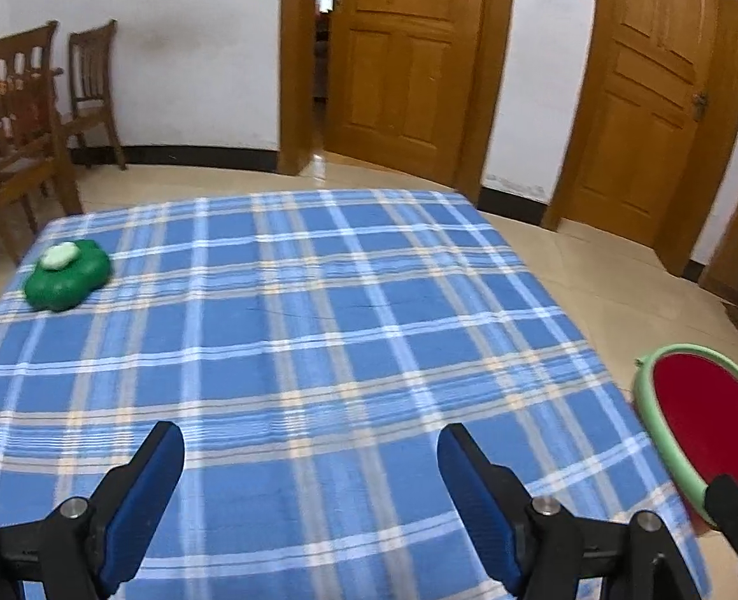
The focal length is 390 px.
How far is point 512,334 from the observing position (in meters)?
0.316

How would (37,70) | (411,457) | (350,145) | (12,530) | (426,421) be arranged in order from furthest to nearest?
(350,145) → (37,70) → (426,421) → (411,457) → (12,530)

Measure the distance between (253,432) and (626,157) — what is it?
2.229 meters

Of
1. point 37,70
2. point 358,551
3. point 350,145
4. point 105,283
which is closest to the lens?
point 358,551

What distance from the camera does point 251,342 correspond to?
274 mm

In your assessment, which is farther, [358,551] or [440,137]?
[440,137]

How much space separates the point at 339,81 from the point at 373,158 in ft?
1.562

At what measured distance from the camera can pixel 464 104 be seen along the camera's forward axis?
1679 millimetres

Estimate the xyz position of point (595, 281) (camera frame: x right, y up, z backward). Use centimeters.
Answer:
(98.6, 9.0, -149.9)

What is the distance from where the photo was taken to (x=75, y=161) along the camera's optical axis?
1871 mm

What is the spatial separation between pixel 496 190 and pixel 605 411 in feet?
5.376

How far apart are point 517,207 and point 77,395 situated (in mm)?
1875

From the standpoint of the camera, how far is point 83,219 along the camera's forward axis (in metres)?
0.389

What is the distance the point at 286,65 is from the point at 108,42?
101.2 centimetres

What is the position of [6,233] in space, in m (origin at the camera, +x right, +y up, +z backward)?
(-1.186, 0.252, -0.874)

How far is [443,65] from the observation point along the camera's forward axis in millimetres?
1620

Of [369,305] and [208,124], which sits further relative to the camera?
[208,124]

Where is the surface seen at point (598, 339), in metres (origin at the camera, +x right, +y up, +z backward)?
(0.815, -0.125, -1.210)

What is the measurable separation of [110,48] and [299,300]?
218.5 centimetres

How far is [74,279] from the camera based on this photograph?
10.67 inches

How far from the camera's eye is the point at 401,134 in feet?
6.340

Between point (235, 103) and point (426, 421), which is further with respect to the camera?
point (235, 103)

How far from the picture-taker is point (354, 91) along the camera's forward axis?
188.9 cm
